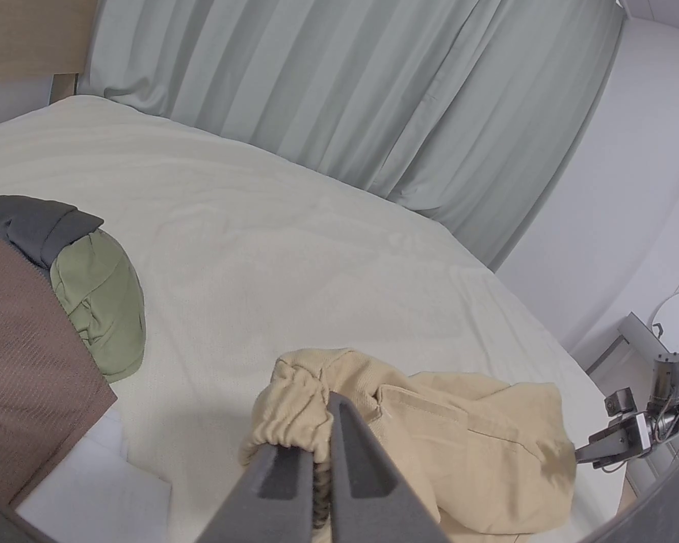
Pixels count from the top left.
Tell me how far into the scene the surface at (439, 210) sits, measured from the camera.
155.1 cm.
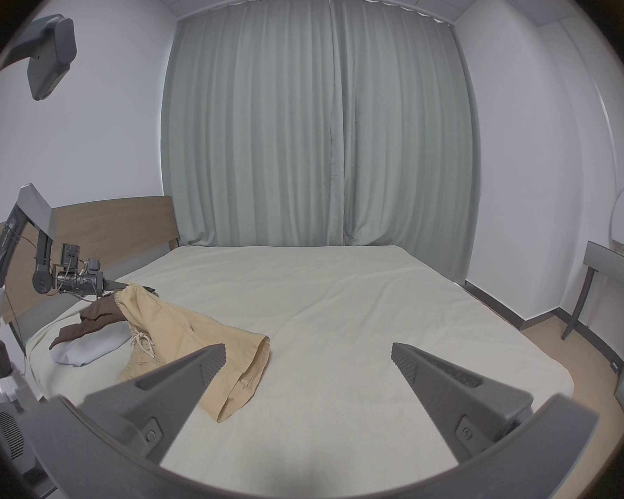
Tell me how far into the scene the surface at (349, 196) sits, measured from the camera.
138.3 cm.
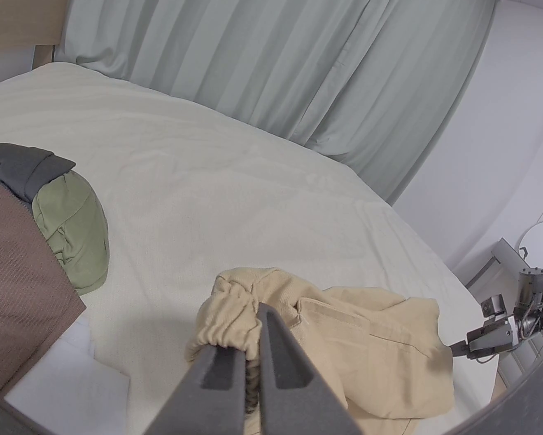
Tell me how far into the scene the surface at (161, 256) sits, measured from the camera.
24.1 cm.
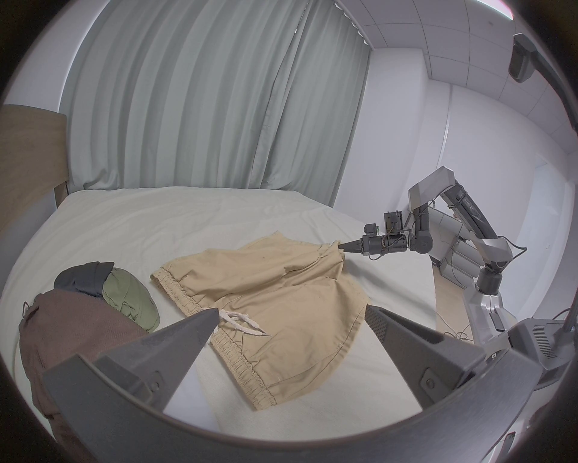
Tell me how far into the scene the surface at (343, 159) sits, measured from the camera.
200.7 cm.
